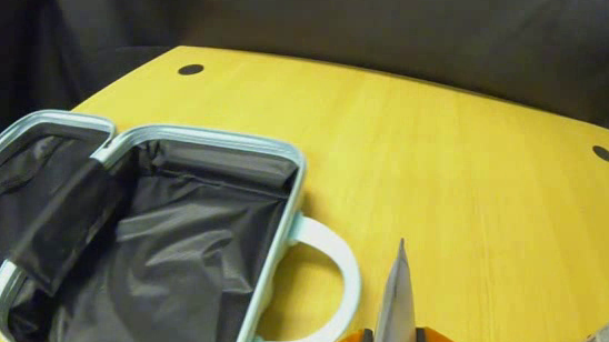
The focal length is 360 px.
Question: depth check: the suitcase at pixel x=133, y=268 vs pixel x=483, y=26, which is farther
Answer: pixel x=483, y=26

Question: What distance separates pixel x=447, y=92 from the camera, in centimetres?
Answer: Pixel x=447, y=92 sits about 64.1 centimetres away.

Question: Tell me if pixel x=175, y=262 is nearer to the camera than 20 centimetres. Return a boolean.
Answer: False

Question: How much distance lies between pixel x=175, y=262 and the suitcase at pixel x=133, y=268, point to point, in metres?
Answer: Around 0.045 metres, point to point.

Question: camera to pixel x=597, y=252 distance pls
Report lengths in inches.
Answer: It's about 12.6 inches away.

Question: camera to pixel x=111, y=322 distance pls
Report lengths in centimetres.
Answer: I'd say 25.8 centimetres.

